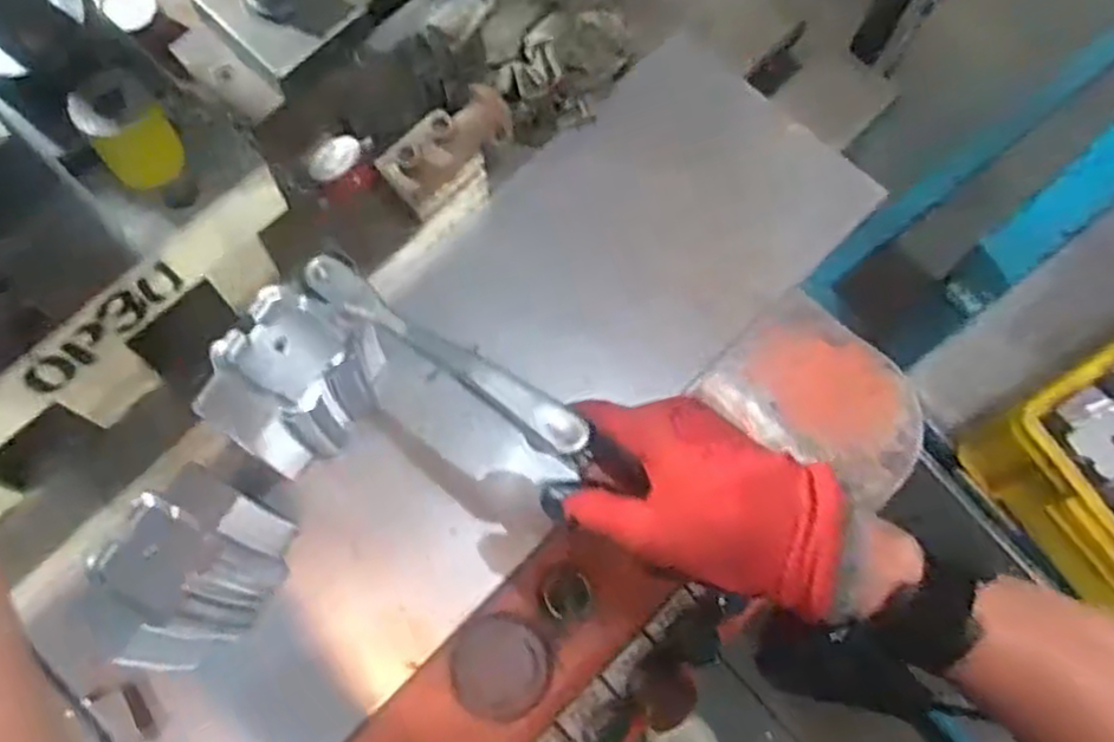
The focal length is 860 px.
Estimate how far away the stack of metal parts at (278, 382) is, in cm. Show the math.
Endpoints: (338, 313), (243, 450)
Real size ≈ 9.8 cm
Size in the image = √((338 − 243)² + (450 − 313)²) = 167 px
Depth = focal length × real size ÷ size in the image = 860 × 9.8 ÷ 167 = 50.5 cm
